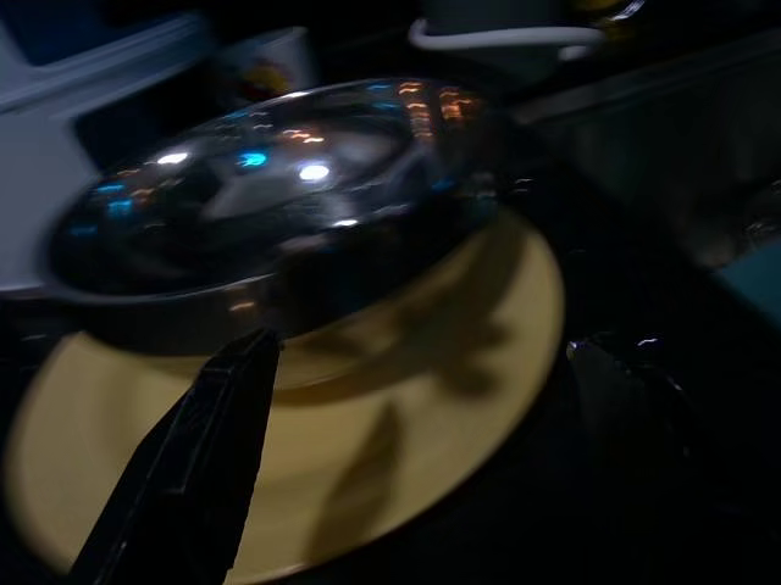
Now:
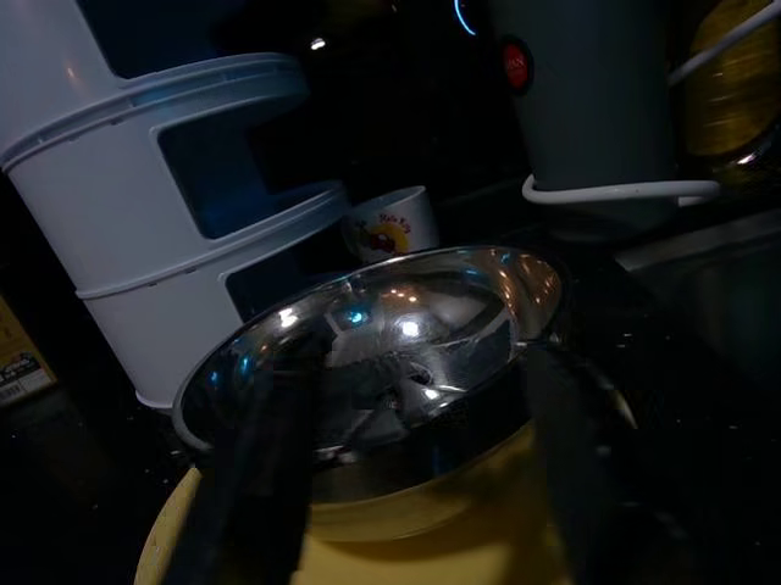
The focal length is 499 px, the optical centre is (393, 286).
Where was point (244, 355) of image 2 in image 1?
[116, 203]
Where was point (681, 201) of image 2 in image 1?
[568, 53]
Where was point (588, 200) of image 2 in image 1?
[483, 46]
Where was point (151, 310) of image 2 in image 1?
out of view
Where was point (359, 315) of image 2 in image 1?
[256, 157]
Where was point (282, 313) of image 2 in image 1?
[160, 157]
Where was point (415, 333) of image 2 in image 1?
[322, 176]
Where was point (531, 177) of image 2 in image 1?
[420, 21]
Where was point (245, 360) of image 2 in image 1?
[118, 208]
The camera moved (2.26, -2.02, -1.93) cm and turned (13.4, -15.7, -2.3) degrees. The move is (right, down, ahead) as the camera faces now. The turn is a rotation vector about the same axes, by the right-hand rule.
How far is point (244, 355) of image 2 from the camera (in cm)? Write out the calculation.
Same point in image 1: (116, 203)
Lens distortion: small
Without the rotation = (116, 203) rotated by (-13.4, 15.7, 2.3) degrees = (278, 316)
Parallax in y = 316 - 355 = -39 px
Pixels from centre = 316 - 286 = 30 px
Depth = (focal length * move down - pixels from centre * move ahead) / parallax = (499 * (-2.02) - 30 * (-1.93)) / (-39) = (-1007.98 - (-57.9)) / (-39) = -950.08 / (-39) = 24.4 cm
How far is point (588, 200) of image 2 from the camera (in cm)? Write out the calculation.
Same point in image 1: (483, 46)
Lens distortion: small
Without the rotation = (483, 46) rotated by (-13.4, 15.7, 2.3) degrees = (629, 170)
Parallax in x = 629 - 588 = 41 px
Pixels from centre = 629 - 393 = 236 px
Depth = (focal length * move right - pixels from centre * move ahead) / parallax = (499 * 2.26 - 236 * (-1.93)) / 41 = (1127.74 - (-455.48)) / 41 = 1583.22 / 41 = 38.6 cm
